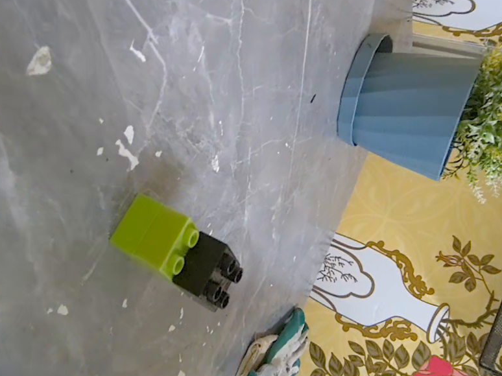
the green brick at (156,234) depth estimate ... 237 mm
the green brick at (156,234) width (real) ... 40 mm
